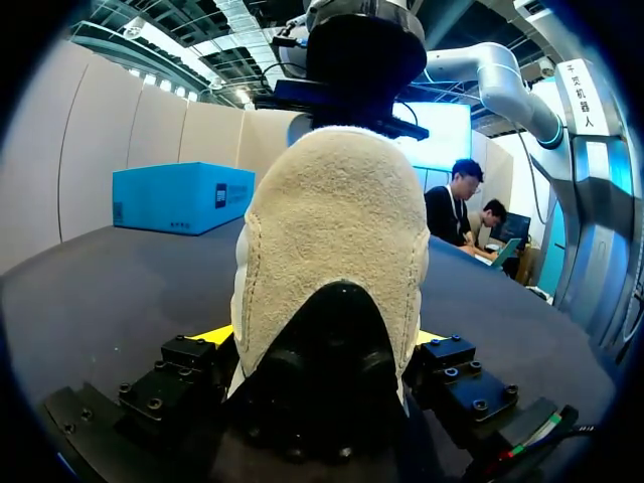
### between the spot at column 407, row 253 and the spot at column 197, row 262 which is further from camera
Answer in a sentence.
The spot at column 197, row 262 sits farther back.

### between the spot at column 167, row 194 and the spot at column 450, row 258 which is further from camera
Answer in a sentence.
The spot at column 450, row 258 sits farther back.

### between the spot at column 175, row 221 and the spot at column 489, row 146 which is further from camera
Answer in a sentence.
The spot at column 489, row 146 sits farther back.

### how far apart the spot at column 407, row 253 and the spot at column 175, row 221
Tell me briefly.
Around 429 mm, point to point.

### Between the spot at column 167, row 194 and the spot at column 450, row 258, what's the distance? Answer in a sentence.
It comes to 612 mm.

